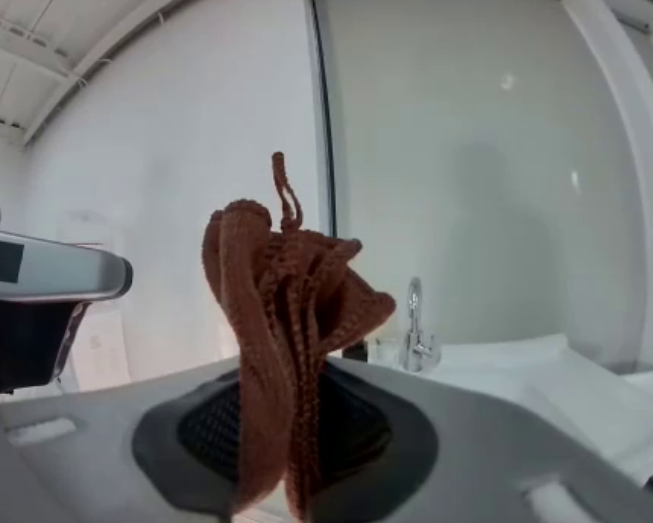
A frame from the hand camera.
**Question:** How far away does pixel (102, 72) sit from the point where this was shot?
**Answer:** Somewhere near 98.2 centimetres.

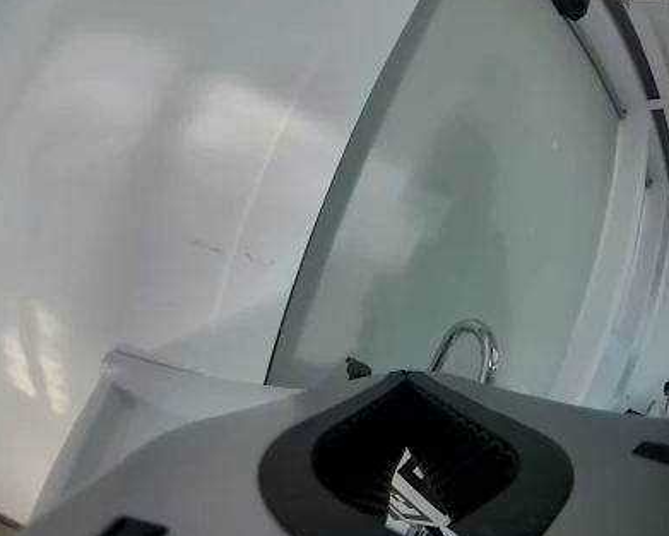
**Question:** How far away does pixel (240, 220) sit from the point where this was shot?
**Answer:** Somewhere near 36.2 centimetres.

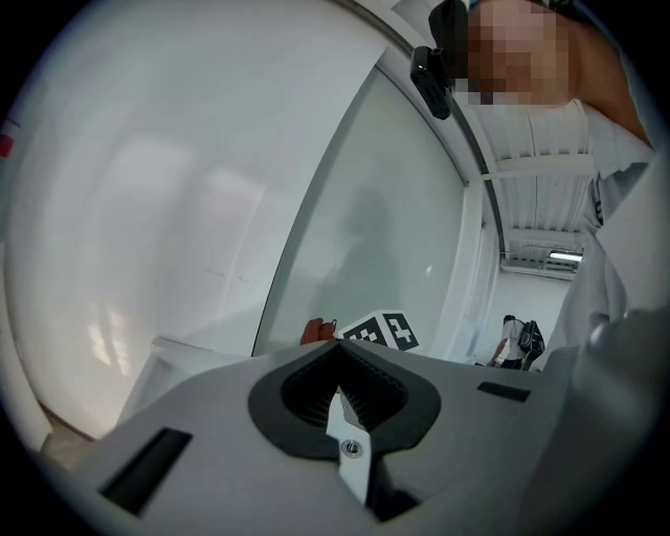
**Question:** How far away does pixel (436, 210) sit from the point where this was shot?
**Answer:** Somewhere near 106.0 centimetres.

